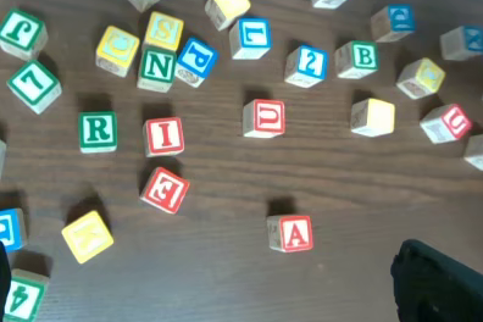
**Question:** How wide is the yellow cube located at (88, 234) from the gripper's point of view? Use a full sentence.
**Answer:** The yellow cube located at (88, 234) measures 3.1 centimetres across.

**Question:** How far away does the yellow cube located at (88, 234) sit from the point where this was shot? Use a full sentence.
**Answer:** As far as I can tell, the yellow cube located at (88, 234) is 30.9 centimetres from the camera.

